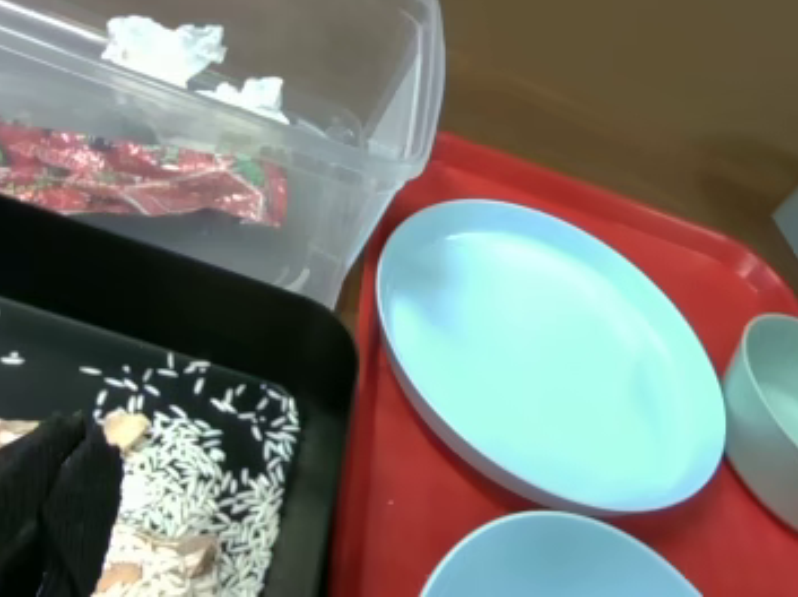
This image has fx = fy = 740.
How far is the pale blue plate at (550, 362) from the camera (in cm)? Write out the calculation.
Actual size ≈ 18.2 cm
Edge pixels: (393, 232), (699, 487)
Size in pixels = √((699 - 393)² + (487 - 232)²) = 398 px
Depth = focal length × actual size / size in pixels = 740 × 18.2 / 398 = 33.8 cm
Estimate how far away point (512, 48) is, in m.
0.612
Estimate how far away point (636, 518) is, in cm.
31.1
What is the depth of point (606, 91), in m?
0.639
